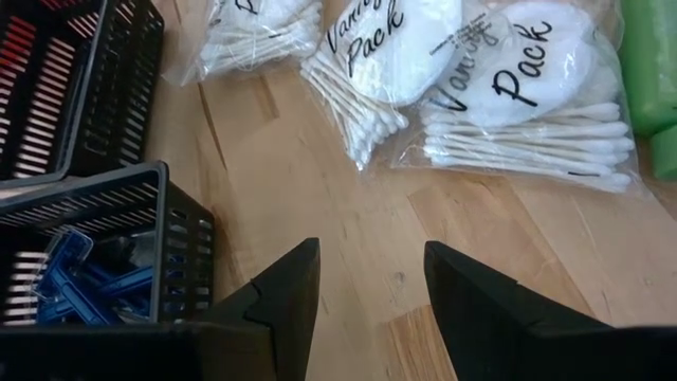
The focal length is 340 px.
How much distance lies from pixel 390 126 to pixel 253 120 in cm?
9.4

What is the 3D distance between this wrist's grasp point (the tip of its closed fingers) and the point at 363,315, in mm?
61

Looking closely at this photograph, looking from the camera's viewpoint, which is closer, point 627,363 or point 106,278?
point 627,363

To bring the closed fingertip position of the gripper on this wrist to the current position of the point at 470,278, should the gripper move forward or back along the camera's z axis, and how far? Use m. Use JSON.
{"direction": "back", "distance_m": 0.032}

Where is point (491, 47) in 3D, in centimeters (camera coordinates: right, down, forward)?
(6.2, -6.0, 14.0)

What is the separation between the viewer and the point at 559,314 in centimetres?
6.1

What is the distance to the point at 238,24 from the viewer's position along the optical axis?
0.661 ft

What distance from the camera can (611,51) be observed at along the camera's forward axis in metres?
0.134

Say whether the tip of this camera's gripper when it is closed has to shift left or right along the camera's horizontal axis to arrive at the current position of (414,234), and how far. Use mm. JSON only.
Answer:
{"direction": "right", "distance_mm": 24}

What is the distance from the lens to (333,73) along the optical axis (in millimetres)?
179

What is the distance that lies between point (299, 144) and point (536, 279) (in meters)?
0.132

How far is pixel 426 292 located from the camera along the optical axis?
0.152 metres

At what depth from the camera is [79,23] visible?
26.0 centimetres

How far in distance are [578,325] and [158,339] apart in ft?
0.208

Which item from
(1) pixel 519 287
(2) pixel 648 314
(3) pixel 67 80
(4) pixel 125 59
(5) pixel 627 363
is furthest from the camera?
(3) pixel 67 80

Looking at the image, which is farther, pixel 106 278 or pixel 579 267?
pixel 106 278

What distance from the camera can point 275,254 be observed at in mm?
180

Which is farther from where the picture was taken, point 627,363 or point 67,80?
point 67,80

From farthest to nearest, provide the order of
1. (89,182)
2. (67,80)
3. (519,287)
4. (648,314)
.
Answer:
(67,80) > (89,182) > (648,314) > (519,287)

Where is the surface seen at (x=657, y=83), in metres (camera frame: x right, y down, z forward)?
(0.116, -0.041, 0.125)

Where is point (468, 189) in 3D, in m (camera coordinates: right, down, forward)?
(0.058, -0.002, 0.158)

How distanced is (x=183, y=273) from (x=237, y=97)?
0.115 metres

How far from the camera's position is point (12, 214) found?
0.602 ft

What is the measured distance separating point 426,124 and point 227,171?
0.119 meters

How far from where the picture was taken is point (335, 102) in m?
0.176

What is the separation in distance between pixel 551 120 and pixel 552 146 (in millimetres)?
11

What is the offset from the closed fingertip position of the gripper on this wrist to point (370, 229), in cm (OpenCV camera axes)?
(0.4, -0.2, 5.8)
